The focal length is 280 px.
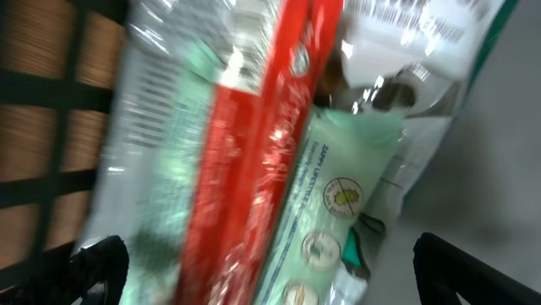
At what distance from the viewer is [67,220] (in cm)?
11.5

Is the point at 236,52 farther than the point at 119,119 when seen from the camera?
No

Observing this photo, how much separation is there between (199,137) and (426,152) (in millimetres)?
79

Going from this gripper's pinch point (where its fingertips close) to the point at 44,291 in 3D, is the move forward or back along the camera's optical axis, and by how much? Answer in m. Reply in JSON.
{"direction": "back", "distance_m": 0.035}

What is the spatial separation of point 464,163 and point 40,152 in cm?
16.1

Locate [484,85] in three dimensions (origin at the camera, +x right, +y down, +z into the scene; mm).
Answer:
(82, -26, 104)

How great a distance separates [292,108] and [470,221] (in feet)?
0.29

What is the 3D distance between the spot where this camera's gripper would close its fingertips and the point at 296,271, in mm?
12

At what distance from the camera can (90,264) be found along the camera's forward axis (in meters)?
0.07

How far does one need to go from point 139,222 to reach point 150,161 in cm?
2.5

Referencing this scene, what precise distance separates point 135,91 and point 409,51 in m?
0.10

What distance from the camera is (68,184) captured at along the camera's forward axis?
0.11m

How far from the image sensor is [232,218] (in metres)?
0.09

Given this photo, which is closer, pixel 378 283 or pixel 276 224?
pixel 276 224

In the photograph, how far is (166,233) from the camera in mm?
102

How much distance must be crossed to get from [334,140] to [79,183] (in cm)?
10.6

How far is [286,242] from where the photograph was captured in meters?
0.09

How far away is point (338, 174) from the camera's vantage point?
91 millimetres

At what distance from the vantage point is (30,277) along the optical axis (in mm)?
110

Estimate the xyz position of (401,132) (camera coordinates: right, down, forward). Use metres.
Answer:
(0.045, -0.007, 0.095)

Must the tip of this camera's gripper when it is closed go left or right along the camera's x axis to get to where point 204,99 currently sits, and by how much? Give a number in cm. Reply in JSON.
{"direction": "left", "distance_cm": 2.1}

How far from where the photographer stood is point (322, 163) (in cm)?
9.0

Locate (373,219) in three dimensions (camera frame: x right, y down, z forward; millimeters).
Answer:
(35, 23, 96)

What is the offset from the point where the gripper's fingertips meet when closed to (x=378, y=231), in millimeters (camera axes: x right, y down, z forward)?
(39, -6, 2)

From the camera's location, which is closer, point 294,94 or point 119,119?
point 294,94
